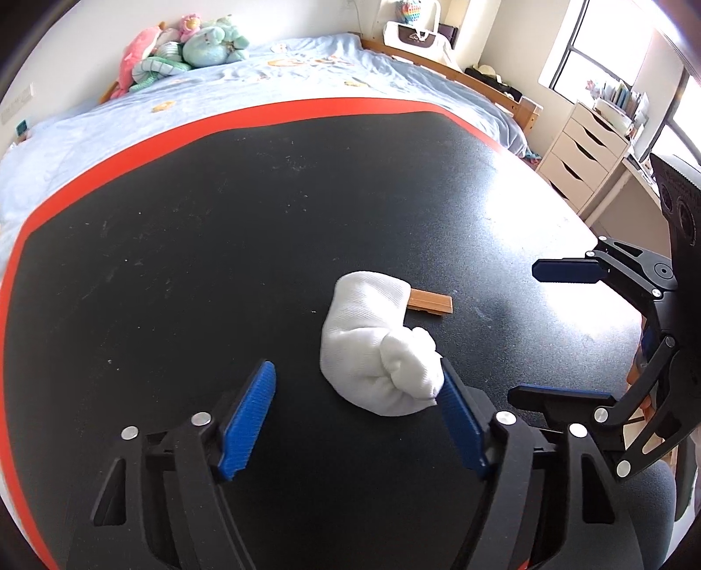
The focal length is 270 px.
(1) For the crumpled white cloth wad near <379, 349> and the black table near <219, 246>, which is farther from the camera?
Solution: black table
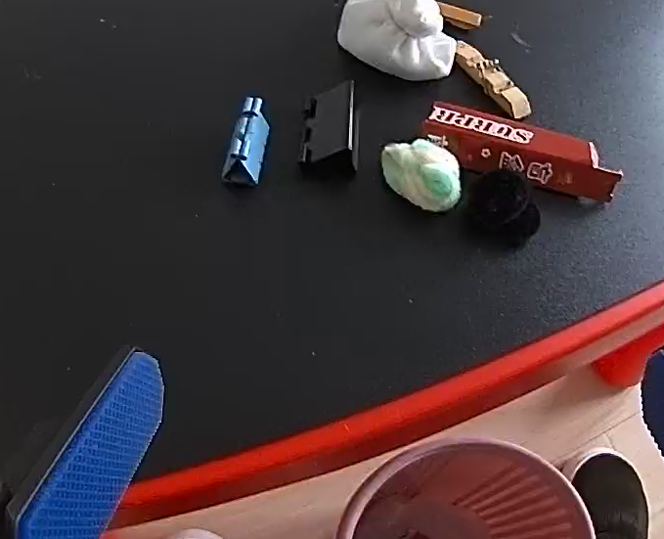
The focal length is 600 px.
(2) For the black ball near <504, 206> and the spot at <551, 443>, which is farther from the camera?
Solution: spot at <551, 443>
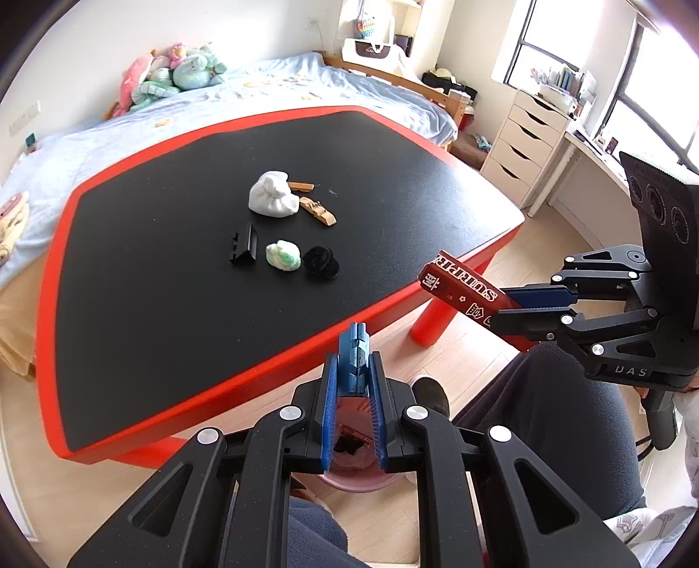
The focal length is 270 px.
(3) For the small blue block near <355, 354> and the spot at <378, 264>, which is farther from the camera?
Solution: spot at <378, 264>
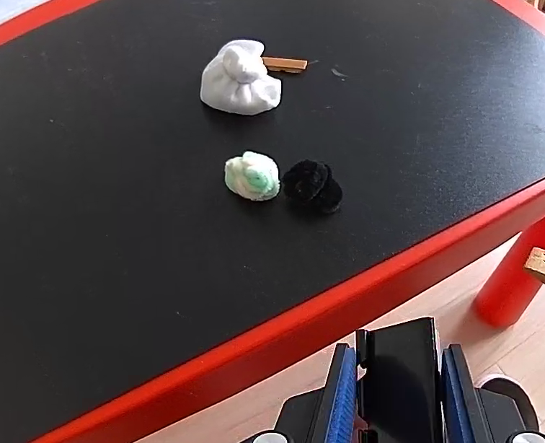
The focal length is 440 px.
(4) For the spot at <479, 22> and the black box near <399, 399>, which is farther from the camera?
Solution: spot at <479, 22>
